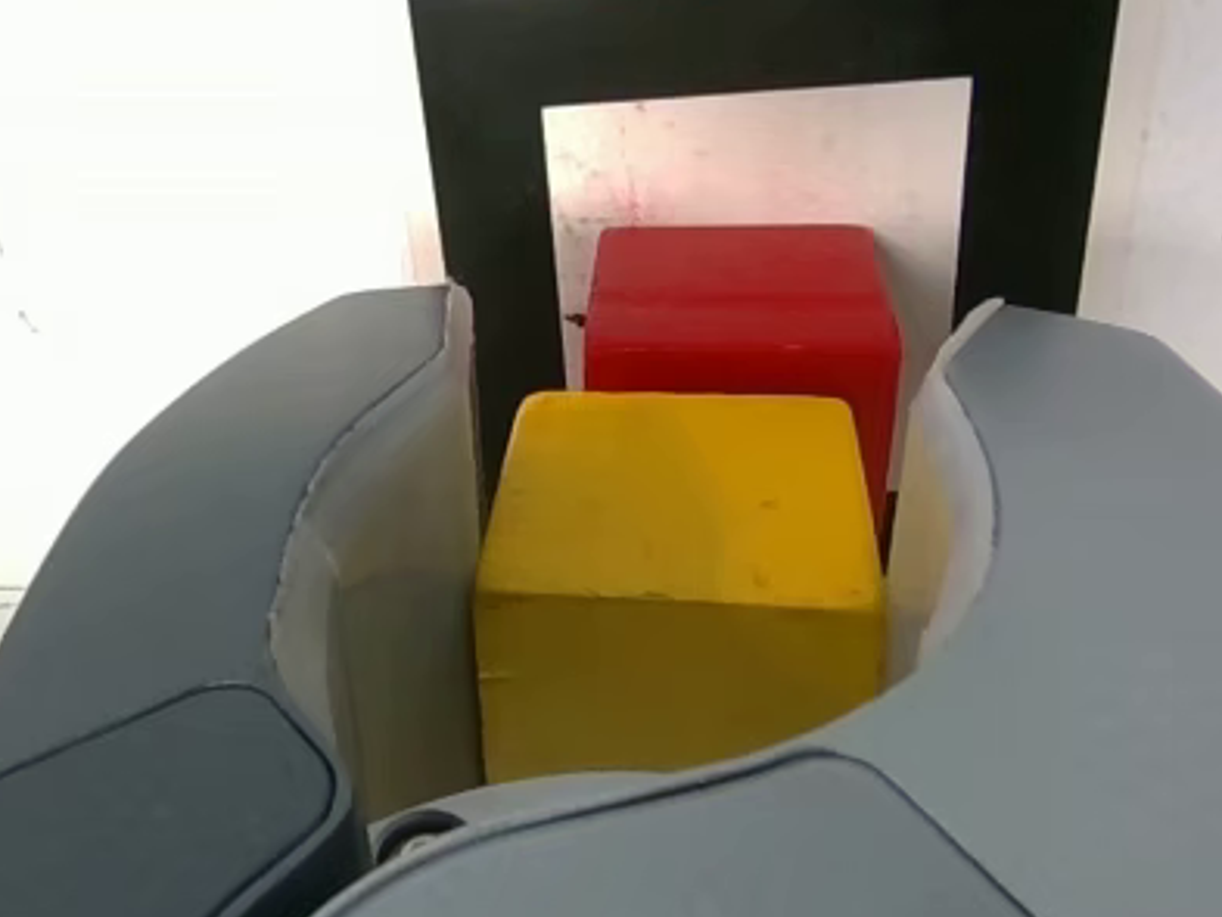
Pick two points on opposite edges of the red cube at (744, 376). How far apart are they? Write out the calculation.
Physical span ≈ 3.8 cm
Edges: (586, 376), (897, 376)
Apparent span = 897 - 586 = 311 px
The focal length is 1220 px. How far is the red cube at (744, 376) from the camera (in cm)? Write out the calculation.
Depth = focal length · physical span / apparent span = 1220 · 3.8 / 311 = 14.9 cm
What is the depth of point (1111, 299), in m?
0.184
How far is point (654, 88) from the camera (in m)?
0.178
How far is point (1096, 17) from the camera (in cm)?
16.4
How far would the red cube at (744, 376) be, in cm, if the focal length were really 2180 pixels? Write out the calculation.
Depth = focal length · physical span / apparent span = 2180 · 3.8 / 311 = 26.6 cm
